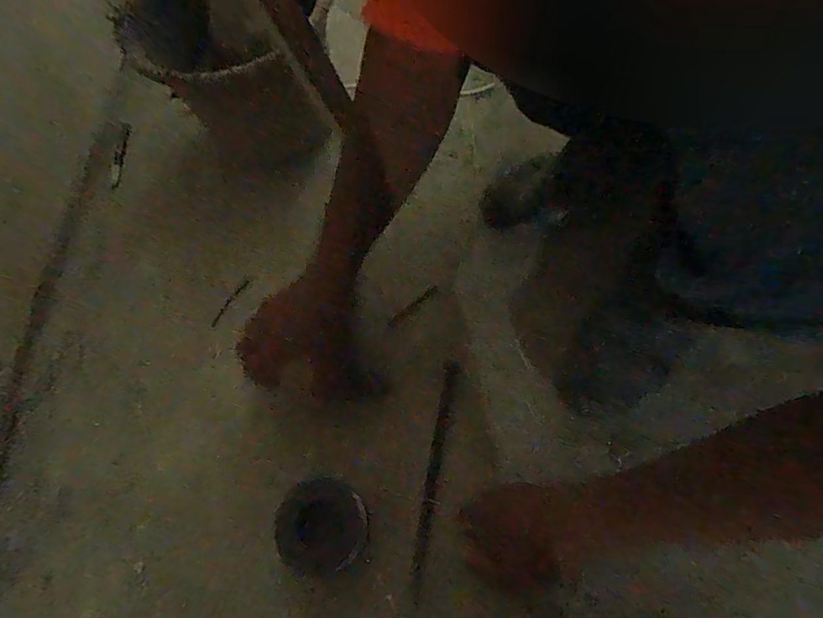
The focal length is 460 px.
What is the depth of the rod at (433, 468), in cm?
50.9
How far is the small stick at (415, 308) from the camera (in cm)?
60.4
